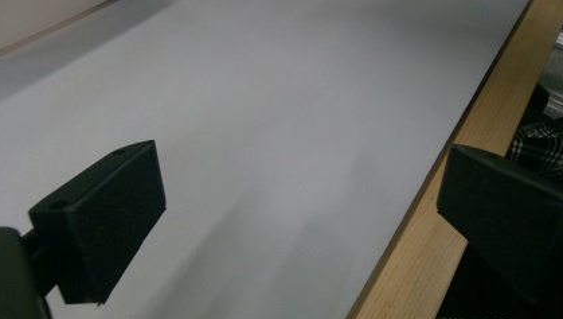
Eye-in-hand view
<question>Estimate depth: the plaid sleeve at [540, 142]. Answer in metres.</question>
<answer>0.165 metres</answer>
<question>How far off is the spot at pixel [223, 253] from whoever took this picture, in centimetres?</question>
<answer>12.2 centimetres</answer>
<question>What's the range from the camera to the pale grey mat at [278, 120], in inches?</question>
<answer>6.3 inches</answer>
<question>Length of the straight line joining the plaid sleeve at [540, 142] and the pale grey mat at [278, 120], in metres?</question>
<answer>0.150 metres</answer>
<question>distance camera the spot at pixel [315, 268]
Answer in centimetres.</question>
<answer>11.9 centimetres</answer>
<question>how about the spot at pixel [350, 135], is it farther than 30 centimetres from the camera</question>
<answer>no</answer>
